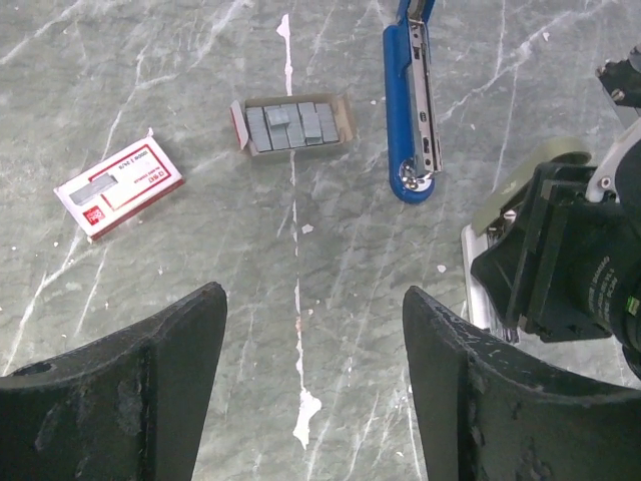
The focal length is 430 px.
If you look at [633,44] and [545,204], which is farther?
[633,44]

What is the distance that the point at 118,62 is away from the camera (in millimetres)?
308

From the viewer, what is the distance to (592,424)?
45 millimetres

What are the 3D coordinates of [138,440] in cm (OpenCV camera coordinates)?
(-3.5, 3.8, 8.3)

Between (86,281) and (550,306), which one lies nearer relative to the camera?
(550,306)

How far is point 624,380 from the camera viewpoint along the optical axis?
36.9 centimetres

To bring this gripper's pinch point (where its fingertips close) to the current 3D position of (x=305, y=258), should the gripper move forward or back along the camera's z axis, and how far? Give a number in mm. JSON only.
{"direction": "forward", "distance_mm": 168}

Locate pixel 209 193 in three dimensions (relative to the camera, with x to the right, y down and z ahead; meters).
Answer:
(-0.078, -0.033, 0.308)

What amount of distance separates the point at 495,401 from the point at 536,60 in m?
0.437

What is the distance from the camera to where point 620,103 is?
0.207 meters

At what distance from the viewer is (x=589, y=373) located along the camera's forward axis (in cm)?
36.1

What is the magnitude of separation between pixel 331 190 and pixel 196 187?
0.098 meters

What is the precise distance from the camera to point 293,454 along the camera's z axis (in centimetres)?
29.0

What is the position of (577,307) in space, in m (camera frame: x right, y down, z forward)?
(0.140, 0.036, 0.231)

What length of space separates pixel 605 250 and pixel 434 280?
145 mm

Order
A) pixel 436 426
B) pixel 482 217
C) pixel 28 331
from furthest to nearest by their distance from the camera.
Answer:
pixel 482 217, pixel 28 331, pixel 436 426

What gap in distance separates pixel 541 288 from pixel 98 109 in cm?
30.4

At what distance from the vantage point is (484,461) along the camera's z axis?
7.1 cm

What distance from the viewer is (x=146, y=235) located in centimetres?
29.2

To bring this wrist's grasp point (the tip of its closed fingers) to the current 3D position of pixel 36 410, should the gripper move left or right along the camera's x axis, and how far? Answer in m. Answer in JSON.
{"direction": "left", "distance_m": 0.033}

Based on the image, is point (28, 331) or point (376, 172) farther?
point (376, 172)

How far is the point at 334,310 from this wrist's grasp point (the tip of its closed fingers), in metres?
0.170

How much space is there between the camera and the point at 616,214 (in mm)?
214

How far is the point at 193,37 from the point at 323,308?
224 millimetres

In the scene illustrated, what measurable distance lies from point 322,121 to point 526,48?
0.232 m

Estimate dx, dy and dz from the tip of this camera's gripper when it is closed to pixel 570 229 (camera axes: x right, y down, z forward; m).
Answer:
(0.131, -0.024, 0.068)

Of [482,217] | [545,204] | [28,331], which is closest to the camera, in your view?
[545,204]
